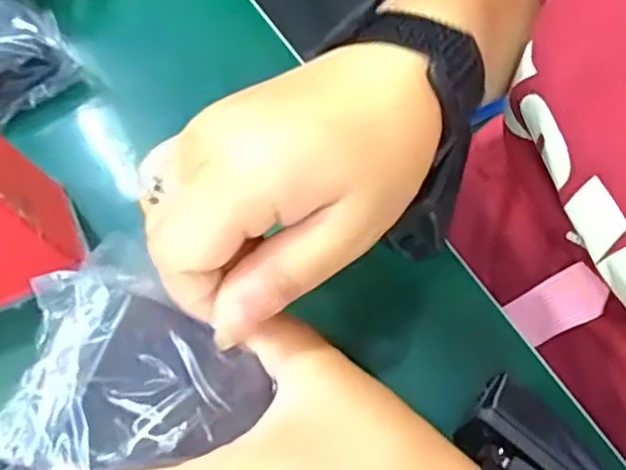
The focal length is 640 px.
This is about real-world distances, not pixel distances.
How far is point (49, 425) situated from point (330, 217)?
0.095m

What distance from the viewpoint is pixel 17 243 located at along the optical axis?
0.289 meters

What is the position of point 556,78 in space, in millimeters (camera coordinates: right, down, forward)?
(96, -62, 240)

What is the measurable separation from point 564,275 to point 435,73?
176 mm

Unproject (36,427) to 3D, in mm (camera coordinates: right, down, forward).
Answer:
(-73, 51, 188)

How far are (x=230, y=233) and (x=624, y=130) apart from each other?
14.2 centimetres

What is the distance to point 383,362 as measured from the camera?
275mm

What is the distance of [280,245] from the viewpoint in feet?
0.648

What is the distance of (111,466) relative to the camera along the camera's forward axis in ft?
0.620

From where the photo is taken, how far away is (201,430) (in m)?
0.204

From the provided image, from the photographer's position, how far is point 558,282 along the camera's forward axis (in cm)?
34.2

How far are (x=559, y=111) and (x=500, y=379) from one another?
109 millimetres

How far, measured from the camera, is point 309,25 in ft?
2.603

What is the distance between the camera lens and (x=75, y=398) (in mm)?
191

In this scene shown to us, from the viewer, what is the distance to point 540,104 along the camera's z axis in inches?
9.89

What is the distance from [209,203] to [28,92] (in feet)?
0.714

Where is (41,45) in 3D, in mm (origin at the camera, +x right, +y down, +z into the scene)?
(-134, -96, 349)
